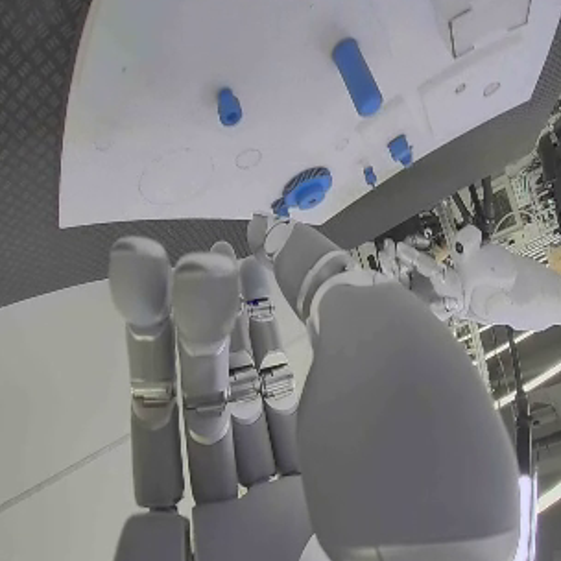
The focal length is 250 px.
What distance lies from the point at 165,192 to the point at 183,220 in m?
0.053

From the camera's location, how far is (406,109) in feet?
0.698

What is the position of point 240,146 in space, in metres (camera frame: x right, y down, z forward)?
(-0.035, -0.090, 0.201)

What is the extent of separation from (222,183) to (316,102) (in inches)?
4.18

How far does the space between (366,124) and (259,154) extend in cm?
10.8

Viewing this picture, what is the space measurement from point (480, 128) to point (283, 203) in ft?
1.015

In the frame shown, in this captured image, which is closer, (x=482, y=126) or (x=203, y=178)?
(x=203, y=178)

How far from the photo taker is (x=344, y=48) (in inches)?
5.00

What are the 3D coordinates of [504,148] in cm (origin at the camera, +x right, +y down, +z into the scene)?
(44.1, -24.1, 35.5)

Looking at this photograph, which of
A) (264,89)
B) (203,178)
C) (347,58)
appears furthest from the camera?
(203,178)

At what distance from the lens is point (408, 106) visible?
20.8cm

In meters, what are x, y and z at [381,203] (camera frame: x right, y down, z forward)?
(0.204, -0.132, 0.484)

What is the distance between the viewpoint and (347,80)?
0.419 ft

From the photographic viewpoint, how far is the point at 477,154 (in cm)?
35.8

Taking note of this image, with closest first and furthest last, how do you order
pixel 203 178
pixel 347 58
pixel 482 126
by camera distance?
pixel 347 58 < pixel 203 178 < pixel 482 126

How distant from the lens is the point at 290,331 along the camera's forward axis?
3.890 feet

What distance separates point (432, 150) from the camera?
30.8 centimetres

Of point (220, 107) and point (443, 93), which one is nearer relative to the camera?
point (220, 107)

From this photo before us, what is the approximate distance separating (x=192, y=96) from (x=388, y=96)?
164 mm

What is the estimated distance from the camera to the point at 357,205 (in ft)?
1.467

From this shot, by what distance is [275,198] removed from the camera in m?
0.308

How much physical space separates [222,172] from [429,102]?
0.210 m

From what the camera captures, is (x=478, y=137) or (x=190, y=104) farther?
(x=478, y=137)
